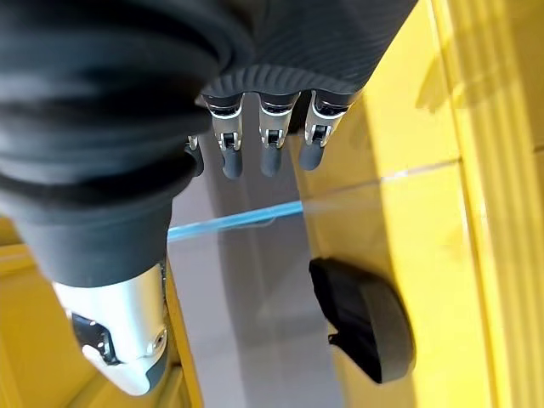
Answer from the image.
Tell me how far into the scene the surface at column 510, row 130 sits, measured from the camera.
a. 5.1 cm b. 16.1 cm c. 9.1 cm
b. 16.1 cm
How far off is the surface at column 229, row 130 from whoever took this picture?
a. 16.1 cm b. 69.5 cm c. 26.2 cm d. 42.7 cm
a. 16.1 cm
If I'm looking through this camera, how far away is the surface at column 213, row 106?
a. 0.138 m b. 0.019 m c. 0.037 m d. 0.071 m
a. 0.138 m
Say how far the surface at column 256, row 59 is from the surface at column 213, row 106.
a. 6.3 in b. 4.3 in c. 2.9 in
c. 2.9 in
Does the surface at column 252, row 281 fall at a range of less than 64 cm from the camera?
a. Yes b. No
b. No
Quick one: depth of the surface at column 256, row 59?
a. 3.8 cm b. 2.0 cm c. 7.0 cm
c. 7.0 cm
